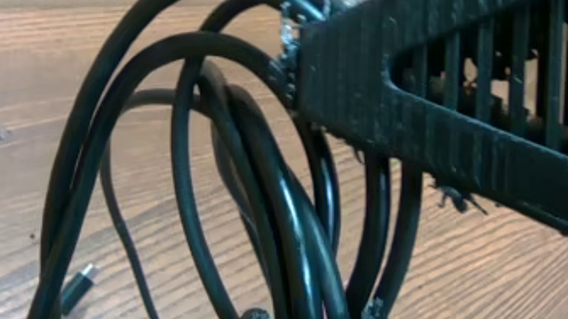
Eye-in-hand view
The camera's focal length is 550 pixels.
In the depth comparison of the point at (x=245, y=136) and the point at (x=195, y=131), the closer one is the point at (x=245, y=136).
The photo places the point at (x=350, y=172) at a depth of 52.8 cm.
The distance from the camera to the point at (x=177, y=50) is 11.9 cm.
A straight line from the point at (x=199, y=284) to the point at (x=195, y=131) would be 15.5 cm long.
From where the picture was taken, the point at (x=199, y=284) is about 38.3 cm away.
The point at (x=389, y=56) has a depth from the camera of 8.6 cm.
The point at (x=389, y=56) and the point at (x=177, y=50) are 5.2 cm apart.
